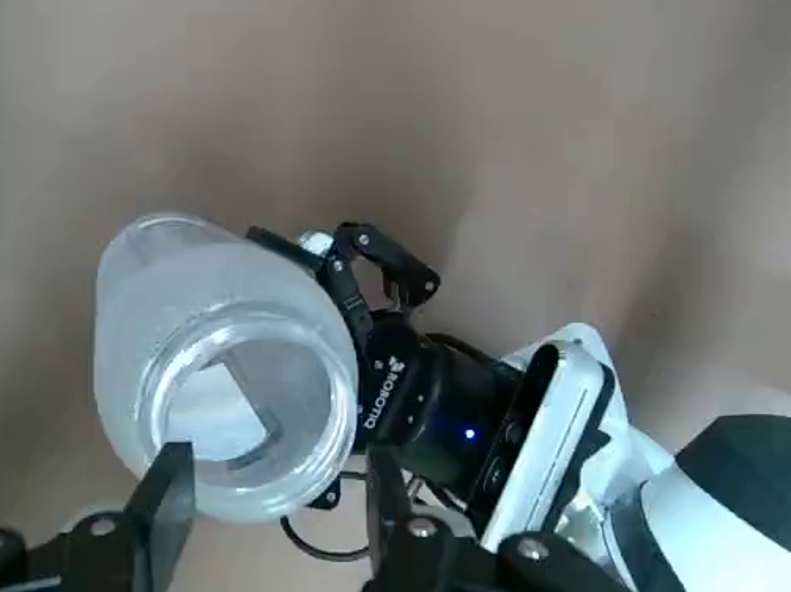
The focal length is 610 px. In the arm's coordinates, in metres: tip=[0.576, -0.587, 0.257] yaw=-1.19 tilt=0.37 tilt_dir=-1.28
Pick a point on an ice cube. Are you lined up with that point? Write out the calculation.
Ice cube: at (221, 413)
Spot straight below the gripper: (251, 425)
Offset right in the picture ≈ -0.008 m
Offset up in the picture ≈ 0.004 m
Picture right, in the arm's axes = (cos(yaw), sin(yaw)) = (cos(-1.19), sin(-1.19)) = (0.372, -0.928)
Picture up, in the arm's axes = (-sin(yaw), cos(yaw)) = (0.928, 0.372)
Move = offset right × picture right + offset up × picture up = -0.008 × (0.372, -0.928) + 0.004 × (0.928, 0.372) = (0.001, 0.009) m
Goal = tip + move = (0.576, -0.587) + (0.001, 0.009) = (0.577, -0.578) m
Length of the move = √(0.001² + 0.009²) = 0.009 m
Lined up (within 0.02 m)? 0.009 < 0.02, so yes
